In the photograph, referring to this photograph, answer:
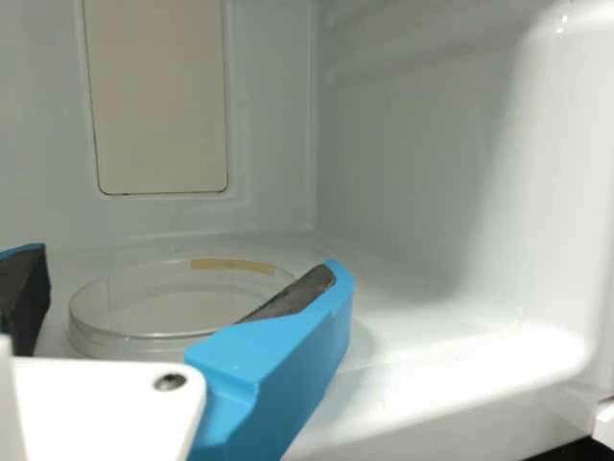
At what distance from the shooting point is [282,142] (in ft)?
1.161

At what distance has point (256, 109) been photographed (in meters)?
0.342

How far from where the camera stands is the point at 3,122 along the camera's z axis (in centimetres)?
27.9

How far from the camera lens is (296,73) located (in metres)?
0.349

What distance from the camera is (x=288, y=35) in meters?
0.341
